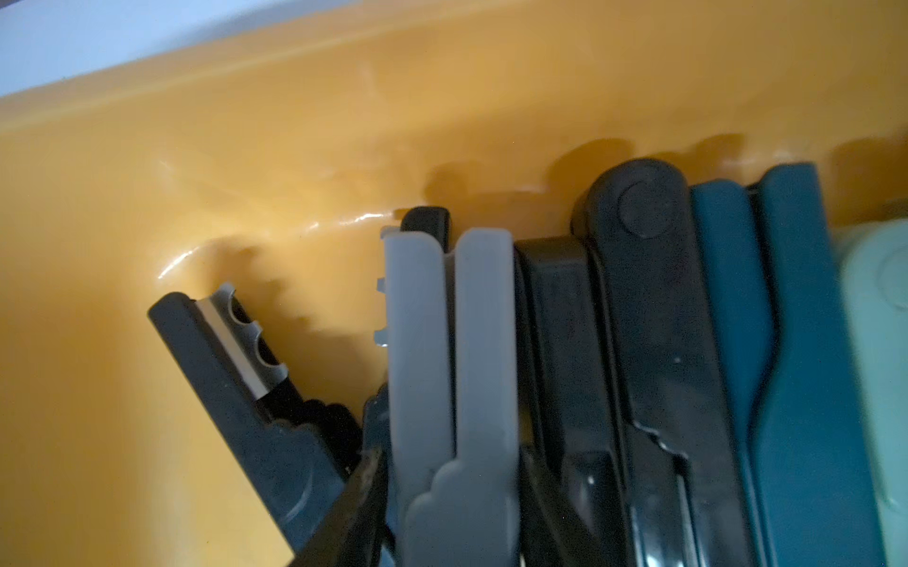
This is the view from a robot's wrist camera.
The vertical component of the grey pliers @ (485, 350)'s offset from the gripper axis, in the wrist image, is three centimetres up.
